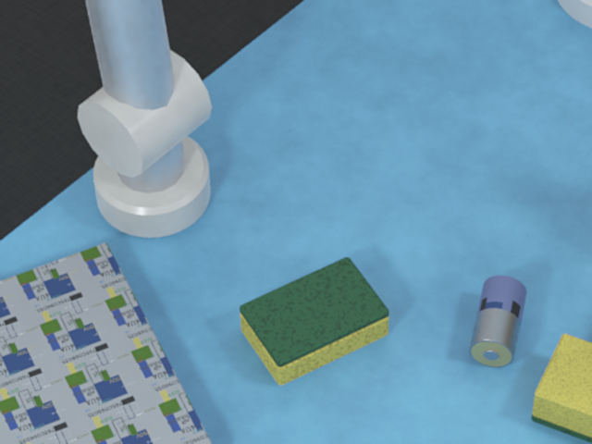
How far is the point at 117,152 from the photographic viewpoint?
1.46 m

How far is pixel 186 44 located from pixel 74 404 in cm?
138.0

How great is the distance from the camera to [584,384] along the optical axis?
4.548 ft

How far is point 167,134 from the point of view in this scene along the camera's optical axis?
1.45m

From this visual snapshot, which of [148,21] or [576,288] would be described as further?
[576,288]

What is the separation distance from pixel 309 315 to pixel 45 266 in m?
0.20

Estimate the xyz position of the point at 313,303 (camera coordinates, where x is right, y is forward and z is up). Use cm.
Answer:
(1.3, 144.2, -6.0)

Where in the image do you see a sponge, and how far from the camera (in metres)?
(314,320), 1.432 metres

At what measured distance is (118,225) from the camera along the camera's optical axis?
1.52m

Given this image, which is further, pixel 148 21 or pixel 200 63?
pixel 200 63

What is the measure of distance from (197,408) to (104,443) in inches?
3.18

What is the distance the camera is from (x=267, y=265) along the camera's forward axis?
1.50 metres

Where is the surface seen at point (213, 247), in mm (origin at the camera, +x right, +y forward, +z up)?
(-64, 1515, -20)

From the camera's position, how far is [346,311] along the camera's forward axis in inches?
56.58

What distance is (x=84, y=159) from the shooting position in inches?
102.03

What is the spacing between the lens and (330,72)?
1631 millimetres

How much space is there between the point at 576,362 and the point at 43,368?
0.38 metres
